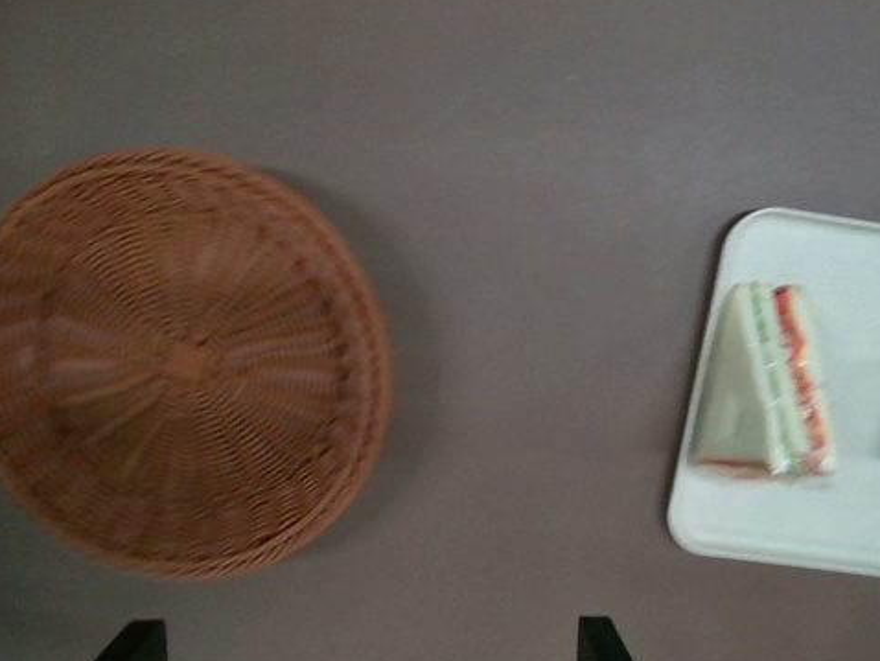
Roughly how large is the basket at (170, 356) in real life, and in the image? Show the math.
Actual span ≈ 28.7 cm
Opposite edges: (13, 203), (330, 519)
Span in the image = √((330 − 13)² + (519 − 203)²) = 448 px
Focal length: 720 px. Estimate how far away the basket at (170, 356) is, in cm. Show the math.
Depth = focal length × actual span ÷ span in the image = 720 × 28.7 ÷ 448 = 46.1 cm
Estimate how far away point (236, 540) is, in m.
0.509
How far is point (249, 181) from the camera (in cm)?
44.5
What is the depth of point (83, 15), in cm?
48.1
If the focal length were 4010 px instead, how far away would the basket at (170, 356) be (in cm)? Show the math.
Depth = focal length × actual span ÷ span in the image = 4010 × 28.7 ÷ 448 = 256.9 cm
